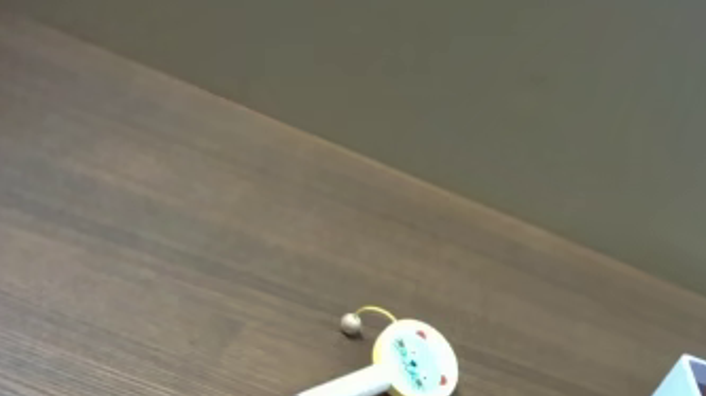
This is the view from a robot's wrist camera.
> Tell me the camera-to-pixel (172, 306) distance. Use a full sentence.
Along the camera's viewing axis, pixel (172, 306) is 370 mm out.
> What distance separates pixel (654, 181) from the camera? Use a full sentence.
Pixel (654, 181) has a depth from the camera of 574 mm.
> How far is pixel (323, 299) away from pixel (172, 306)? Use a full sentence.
Measured point to point, pixel (323, 299) and pixel (172, 306) are 89 mm apart.
